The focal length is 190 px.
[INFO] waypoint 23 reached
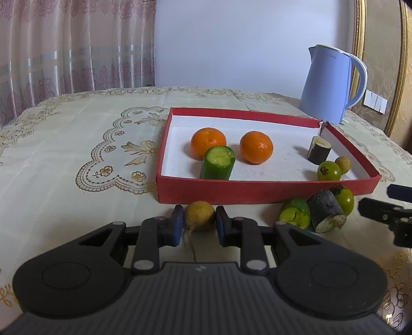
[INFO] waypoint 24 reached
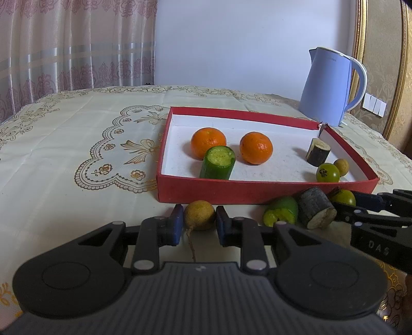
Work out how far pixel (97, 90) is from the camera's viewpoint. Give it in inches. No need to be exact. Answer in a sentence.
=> From where the picture was taken, pixel (97, 90) is about 21 in away.
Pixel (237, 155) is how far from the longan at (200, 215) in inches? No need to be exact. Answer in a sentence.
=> Going straight from the longan at (200, 215) to pixel (237, 155) covers 6 in.
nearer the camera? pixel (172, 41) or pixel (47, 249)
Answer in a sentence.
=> Between pixel (172, 41) and pixel (47, 249), the one closer to the camera is pixel (47, 249).
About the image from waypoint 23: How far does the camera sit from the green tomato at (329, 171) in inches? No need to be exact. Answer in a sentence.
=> The depth of the green tomato at (329, 171) is 8 in.
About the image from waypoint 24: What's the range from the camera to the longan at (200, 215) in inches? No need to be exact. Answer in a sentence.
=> From the lens, the longan at (200, 215) is about 6 in away.
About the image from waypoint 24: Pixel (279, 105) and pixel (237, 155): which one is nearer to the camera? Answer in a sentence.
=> Of the two, pixel (279, 105) and pixel (237, 155), the one nearest the camera is pixel (237, 155).
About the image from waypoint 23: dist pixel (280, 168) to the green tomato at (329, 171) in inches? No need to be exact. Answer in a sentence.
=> The Euclidean distance from pixel (280, 168) to the green tomato at (329, 171) measures 3 in.
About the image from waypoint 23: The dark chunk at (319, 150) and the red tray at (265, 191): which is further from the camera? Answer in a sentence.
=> In terms of distance to the camera, between the dark chunk at (319, 150) and the red tray at (265, 191) the larger belongs to the dark chunk.
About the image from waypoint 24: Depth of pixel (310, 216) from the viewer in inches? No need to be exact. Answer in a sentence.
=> The depth of pixel (310, 216) is 6 in.
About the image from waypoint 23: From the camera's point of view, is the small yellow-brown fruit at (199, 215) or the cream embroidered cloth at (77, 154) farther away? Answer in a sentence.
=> Of the cream embroidered cloth at (77, 154) and the small yellow-brown fruit at (199, 215), the one with the larger depth is the cream embroidered cloth.
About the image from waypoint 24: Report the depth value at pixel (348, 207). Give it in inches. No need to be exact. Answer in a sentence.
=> Pixel (348, 207) has a depth from the camera of 6 in.
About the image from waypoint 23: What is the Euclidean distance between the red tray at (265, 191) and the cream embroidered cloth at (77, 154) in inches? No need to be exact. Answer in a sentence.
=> The actual distance between the red tray at (265, 191) and the cream embroidered cloth at (77, 154) is close to 10 in.
